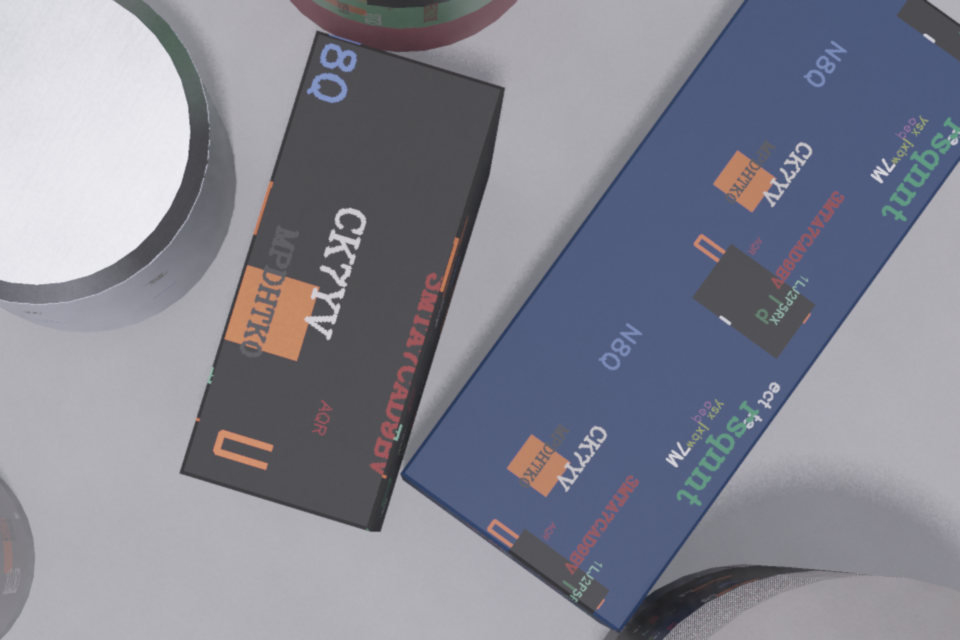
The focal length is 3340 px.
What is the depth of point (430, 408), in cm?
83.0
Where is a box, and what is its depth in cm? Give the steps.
Pixel: (346, 283)
Edge pixels: (279, 503), (415, 60)
Span in pixels = √((415 − 279)² + (503 − 60)²) = 463 px
Physical span ≈ 9.2 cm
Depth = focal length × physical span / span in pixels = 3340 × 9.2 / 463 = 66.4 cm
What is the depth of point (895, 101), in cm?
74.6
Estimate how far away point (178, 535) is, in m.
0.827
